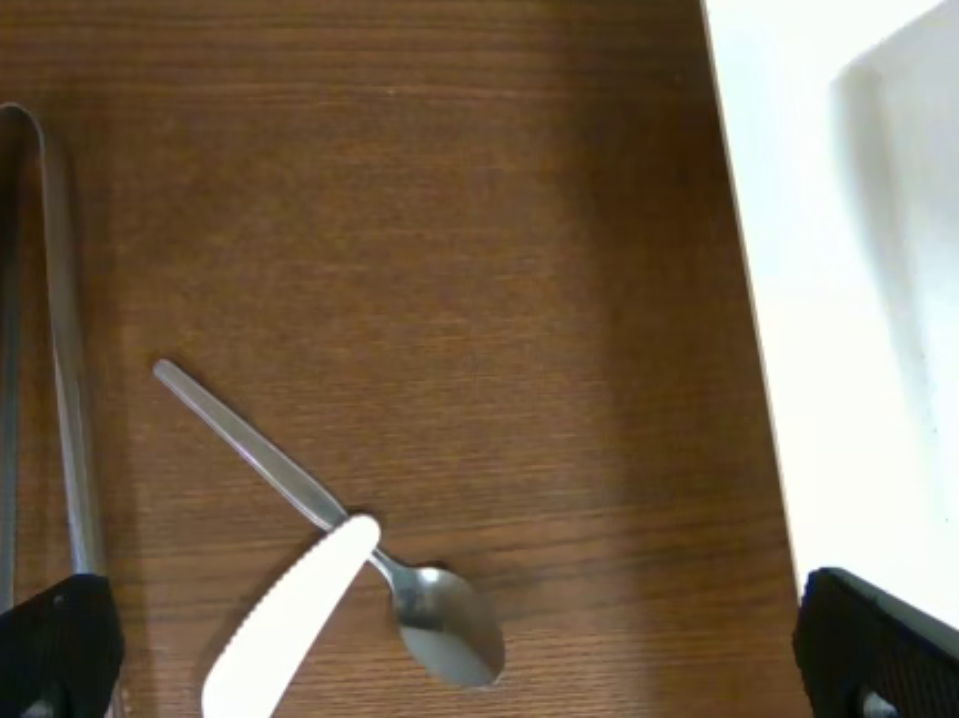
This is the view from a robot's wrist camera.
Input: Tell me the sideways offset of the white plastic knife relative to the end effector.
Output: 62 millimeters to the left.
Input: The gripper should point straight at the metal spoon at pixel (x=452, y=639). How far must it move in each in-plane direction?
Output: 2 millimeters to the left / 93 millimeters down.
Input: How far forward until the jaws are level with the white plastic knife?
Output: ~83 millimeters.
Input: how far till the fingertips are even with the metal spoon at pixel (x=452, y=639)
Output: ~81 millimeters.
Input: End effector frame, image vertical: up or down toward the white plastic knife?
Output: Down.
